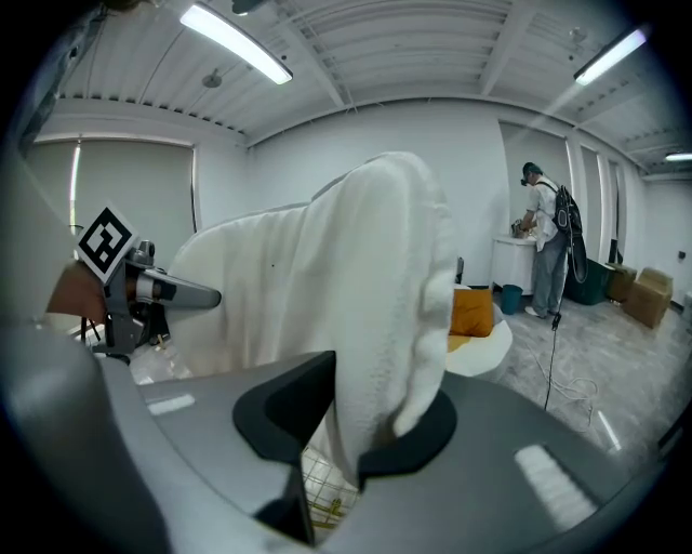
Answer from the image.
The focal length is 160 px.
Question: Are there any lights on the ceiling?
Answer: Yes, there are long, bright lights on the ceiling.

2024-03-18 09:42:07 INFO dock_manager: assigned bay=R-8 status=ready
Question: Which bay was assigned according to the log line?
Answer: R-8

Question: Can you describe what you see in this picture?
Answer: My gripper is holding a pale padded fabric item in a white room, with another gripper bearing a black-and-white square marker on the left and a person wearing a backpack standing at a white counter in the background.

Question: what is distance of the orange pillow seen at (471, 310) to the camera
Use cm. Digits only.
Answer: 93

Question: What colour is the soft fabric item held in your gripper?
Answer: White or cream

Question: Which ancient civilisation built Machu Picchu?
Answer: The Inca

